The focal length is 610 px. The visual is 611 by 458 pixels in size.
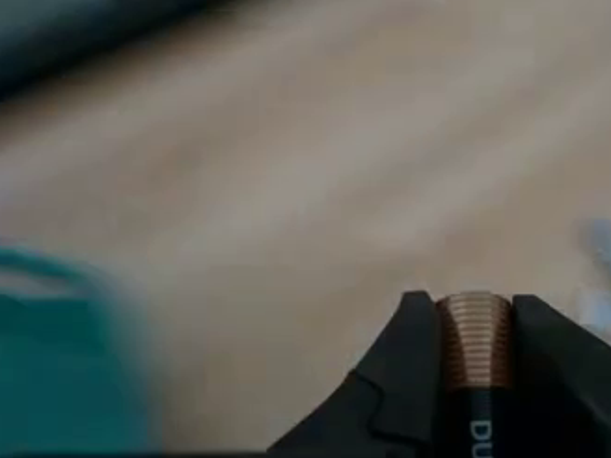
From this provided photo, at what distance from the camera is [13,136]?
0.905ft

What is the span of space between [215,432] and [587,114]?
0.203m

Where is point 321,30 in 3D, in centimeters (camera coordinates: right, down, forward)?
(0.8, -9.6, 29.4)

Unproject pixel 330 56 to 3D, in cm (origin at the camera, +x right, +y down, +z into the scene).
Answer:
(1.3, -8.1, 28.6)

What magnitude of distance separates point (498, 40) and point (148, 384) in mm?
216

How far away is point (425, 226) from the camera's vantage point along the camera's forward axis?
237 millimetres

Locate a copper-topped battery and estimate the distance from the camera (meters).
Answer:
[475,341], 0.086 meters

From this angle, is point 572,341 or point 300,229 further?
point 300,229

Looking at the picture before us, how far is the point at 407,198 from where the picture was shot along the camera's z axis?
244 mm

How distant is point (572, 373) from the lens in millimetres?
70

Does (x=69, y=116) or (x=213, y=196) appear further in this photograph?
(x=69, y=116)

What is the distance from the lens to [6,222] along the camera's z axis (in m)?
0.255

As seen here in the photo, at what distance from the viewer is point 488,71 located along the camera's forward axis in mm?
274

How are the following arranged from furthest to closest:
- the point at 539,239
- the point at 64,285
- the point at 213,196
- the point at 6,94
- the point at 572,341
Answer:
the point at 6,94 → the point at 213,196 → the point at 539,239 → the point at 64,285 → the point at 572,341

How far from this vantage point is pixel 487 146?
25.3 cm

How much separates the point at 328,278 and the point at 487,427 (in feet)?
0.501

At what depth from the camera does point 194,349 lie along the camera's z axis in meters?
0.223

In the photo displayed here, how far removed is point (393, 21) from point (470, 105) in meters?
0.063
